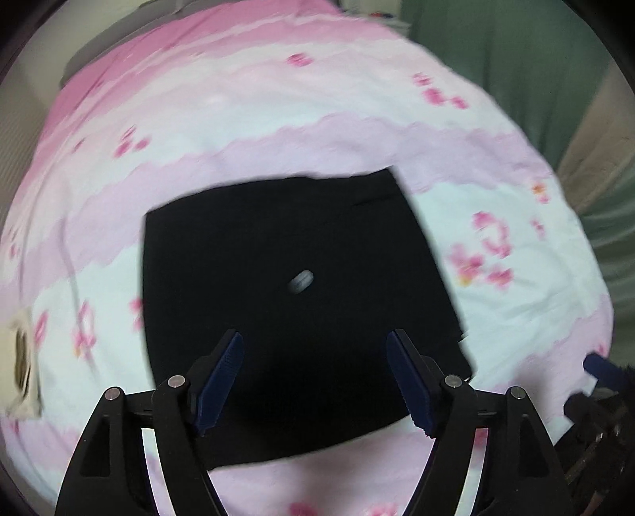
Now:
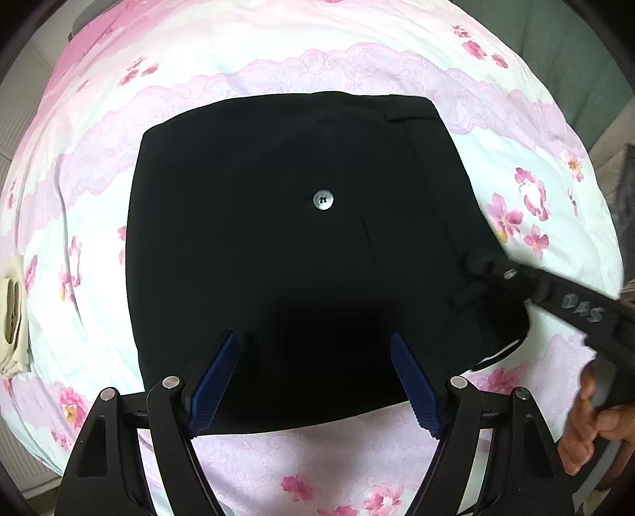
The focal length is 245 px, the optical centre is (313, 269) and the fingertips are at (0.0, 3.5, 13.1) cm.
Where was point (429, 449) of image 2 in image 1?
[418, 470]
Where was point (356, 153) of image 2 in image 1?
[325, 233]
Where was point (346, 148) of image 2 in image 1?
[316, 230]
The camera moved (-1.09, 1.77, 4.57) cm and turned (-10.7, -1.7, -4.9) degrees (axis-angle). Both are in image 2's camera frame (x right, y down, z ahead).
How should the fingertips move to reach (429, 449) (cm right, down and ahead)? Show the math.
Same point in image 1: (418, 470)
Lens distortion: too large to triangulate
Depth by eye ≈ 16.4 cm
Right of the camera ≈ 10.9 cm
Down from the camera ≈ 17.0 cm
From the fingertips = (right, down, depth) − fingertips = (10.9, 17.0, 16.4) − (0.0, 3.5, 13.1) = (10.9, 13.5, 3.3) cm
Between the fingers? no
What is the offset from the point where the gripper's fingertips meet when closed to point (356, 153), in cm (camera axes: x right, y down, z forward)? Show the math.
Same point in image 1: (325, 233)
Lens distortion: too large to triangulate
Depth by eye ≈ 18.2 cm
Right of the camera ≈ 3.5 cm
Down from the camera ≈ -9.5 cm
From the fingertips = (right, down, depth) − fingertips = (3.5, -9.5, 18.2) − (0.0, 3.5, 13.1) = (3.5, -13.0, 5.1) cm
Between the fingers? no
